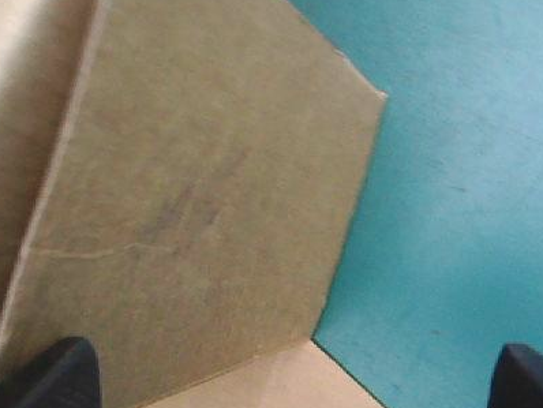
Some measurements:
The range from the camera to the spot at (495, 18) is 0.255 m.
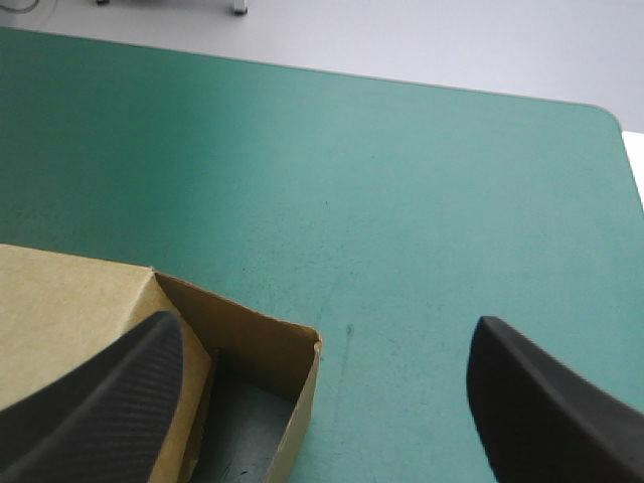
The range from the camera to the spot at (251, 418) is 0.411 m.
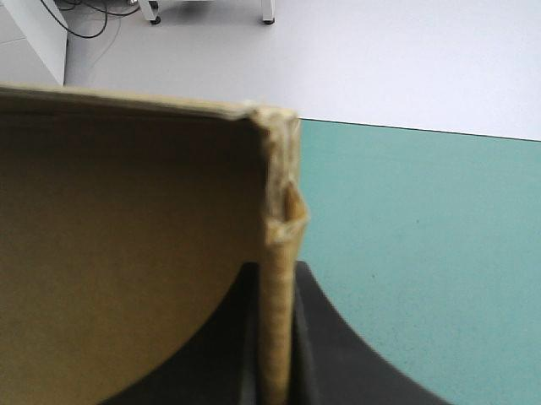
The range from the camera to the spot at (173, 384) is 0.064 m.
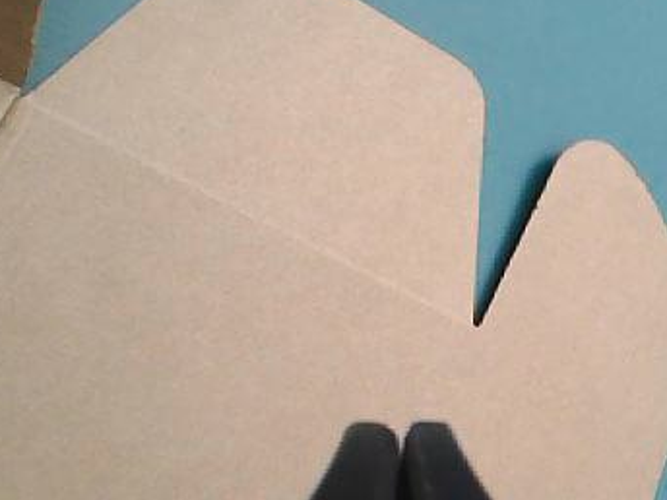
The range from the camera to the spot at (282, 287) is 0.350 m.
